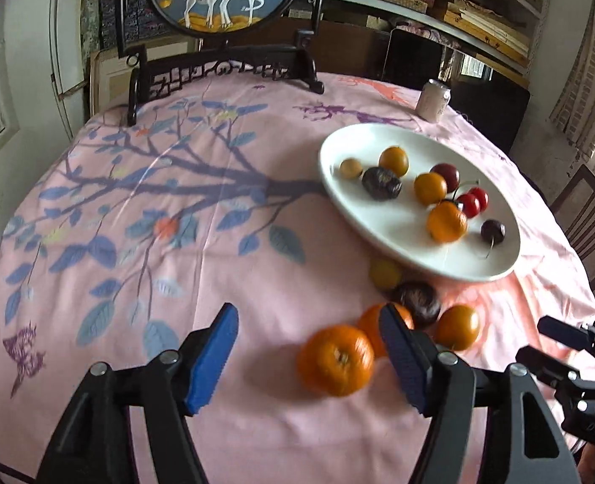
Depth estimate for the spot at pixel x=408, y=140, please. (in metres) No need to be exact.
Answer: 0.33 metres
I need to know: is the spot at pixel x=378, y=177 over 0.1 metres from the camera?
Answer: yes
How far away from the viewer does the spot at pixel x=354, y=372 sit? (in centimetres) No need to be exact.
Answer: 13 centimetres
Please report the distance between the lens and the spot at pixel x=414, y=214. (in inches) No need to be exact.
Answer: 10 inches
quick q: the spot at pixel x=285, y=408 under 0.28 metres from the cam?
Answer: yes
